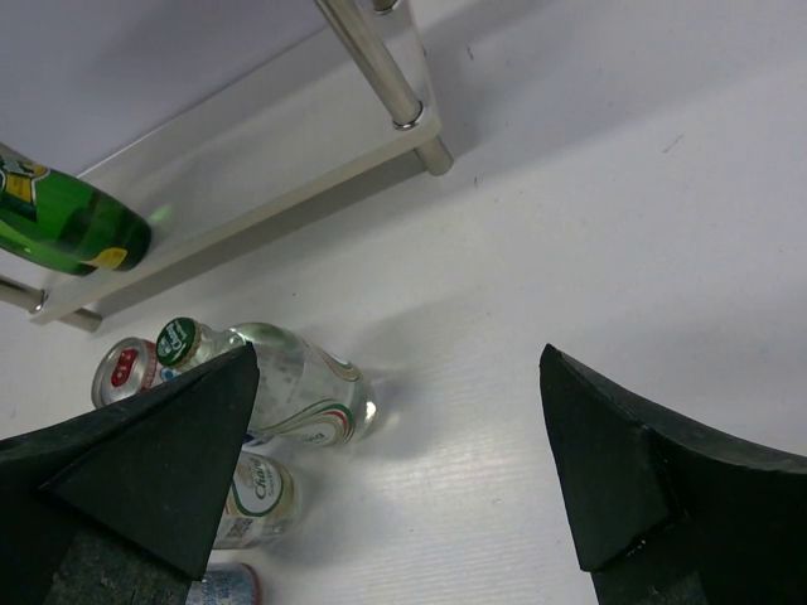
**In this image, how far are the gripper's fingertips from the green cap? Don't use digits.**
fifteen centimetres

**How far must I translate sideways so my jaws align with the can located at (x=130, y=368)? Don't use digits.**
left eighteen centimetres

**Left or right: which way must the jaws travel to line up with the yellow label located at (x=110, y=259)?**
left

